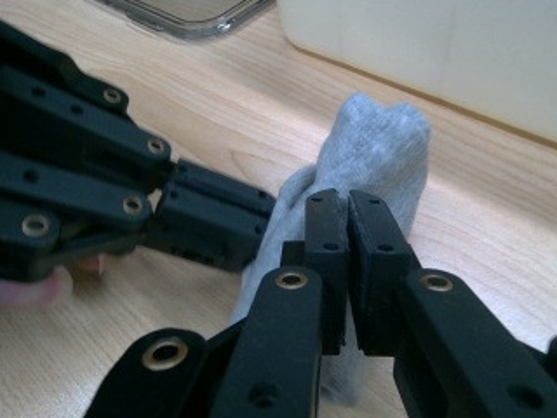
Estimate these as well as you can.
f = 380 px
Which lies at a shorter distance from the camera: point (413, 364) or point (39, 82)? point (413, 364)
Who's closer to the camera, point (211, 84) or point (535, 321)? point (535, 321)
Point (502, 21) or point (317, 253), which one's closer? point (317, 253)
